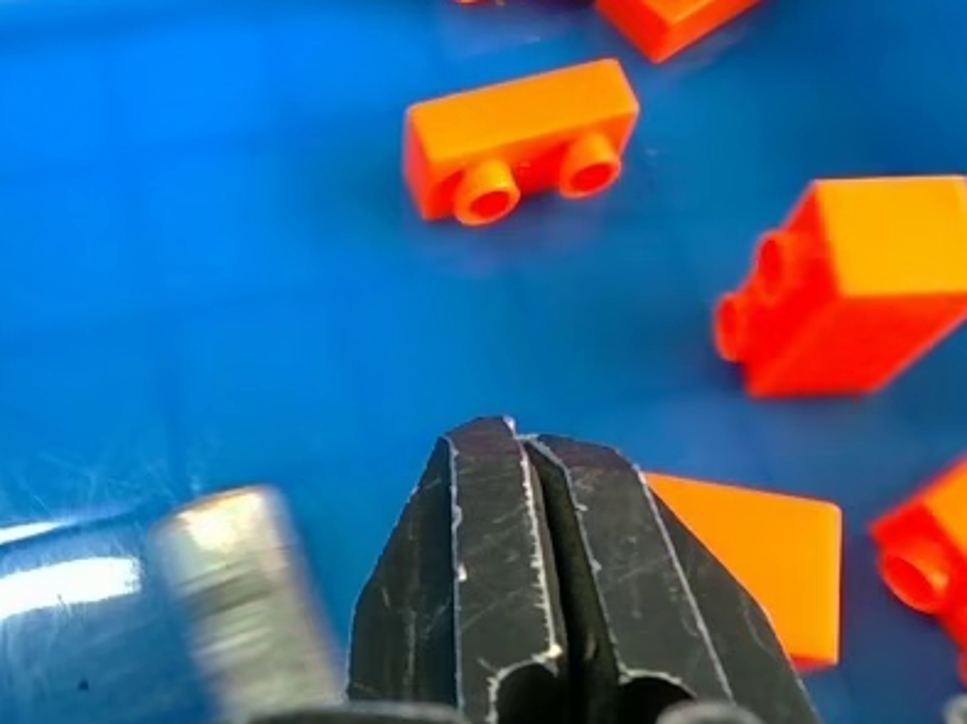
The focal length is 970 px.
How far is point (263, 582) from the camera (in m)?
0.146
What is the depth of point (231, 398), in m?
0.156
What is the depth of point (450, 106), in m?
0.154
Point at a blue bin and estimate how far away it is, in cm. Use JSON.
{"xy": [55, 254], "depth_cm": 16.3}
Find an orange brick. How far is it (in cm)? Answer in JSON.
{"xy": [879, 266], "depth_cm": 12.9}
